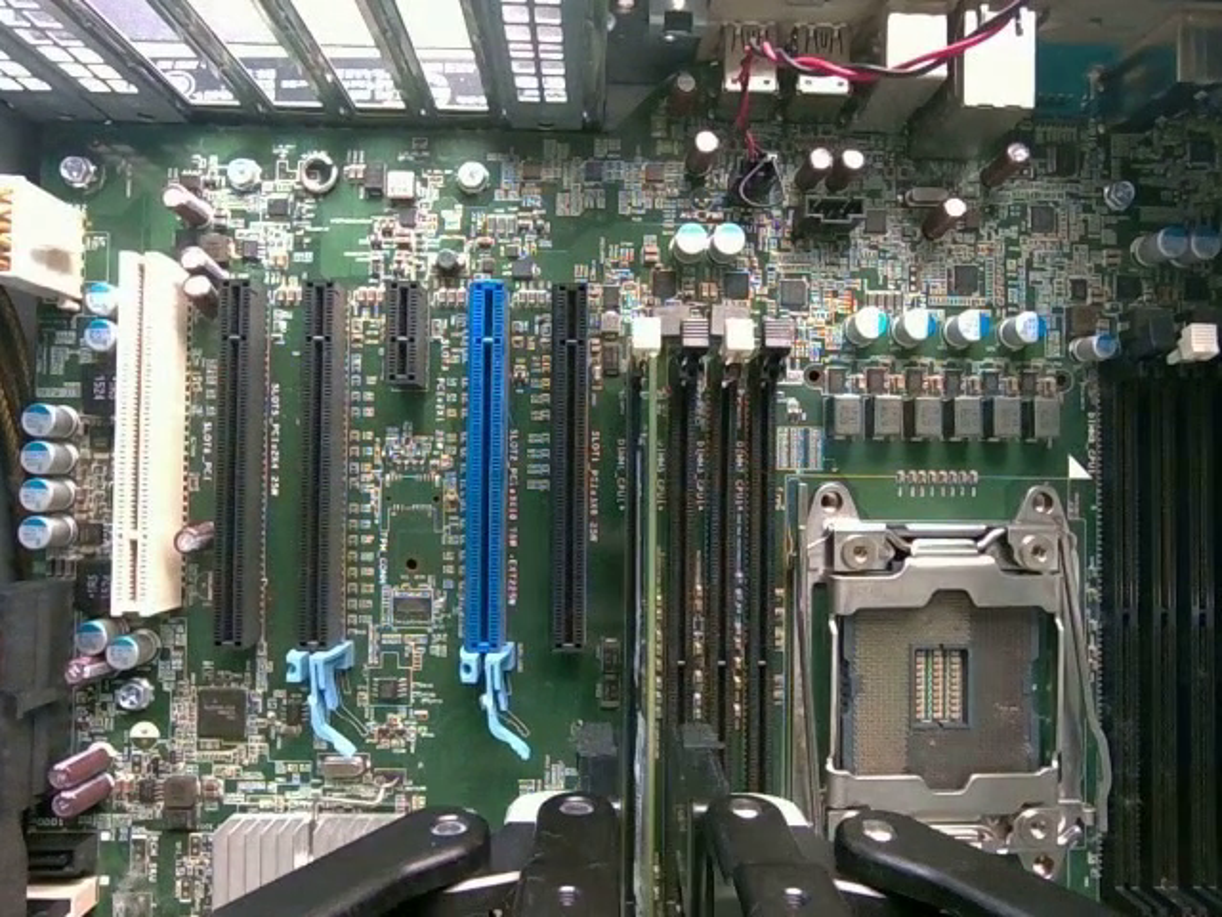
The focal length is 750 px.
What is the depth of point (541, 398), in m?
0.195
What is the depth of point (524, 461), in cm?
19.4
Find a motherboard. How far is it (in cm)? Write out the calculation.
Location: (503, 467)
Edges: (50, 508), (1098, 499)
Size in the image = √((1098 - 50)² + (508 - 499)²) = 1048 px
True size ≈ 27.0 cm
Distance from the camera = focal length · true size / size in the image = 750 · 27.0 / 1048 = 19.3 cm
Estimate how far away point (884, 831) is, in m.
0.101
